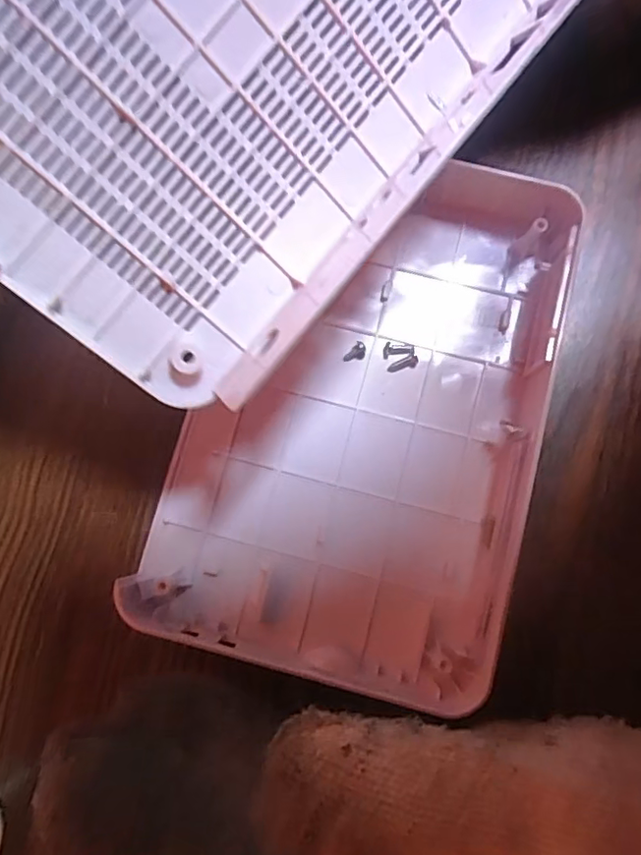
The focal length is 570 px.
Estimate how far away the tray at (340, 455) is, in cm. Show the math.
Edge pixels: (459, 161), (329, 686)
Physical span ≈ 19.1 cm
Span in the image = √((459 - 329)² + (686 - 161)²) = 541 px
Distance = focal length · physical span / span in the image = 570 · 19.1 / 541 = 20.1 cm
